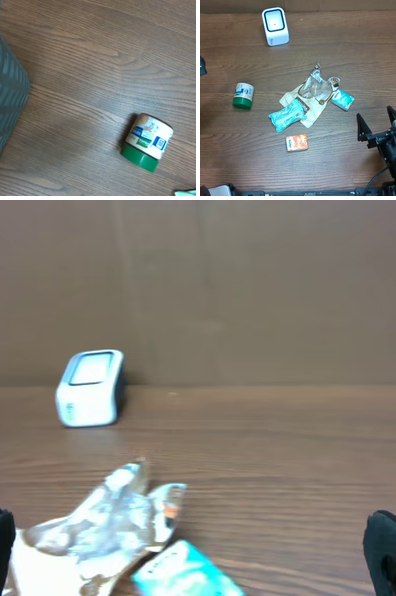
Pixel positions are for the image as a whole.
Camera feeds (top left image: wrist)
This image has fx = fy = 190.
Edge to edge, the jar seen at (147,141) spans 6.3 cm.
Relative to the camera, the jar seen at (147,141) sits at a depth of 30.8 cm.
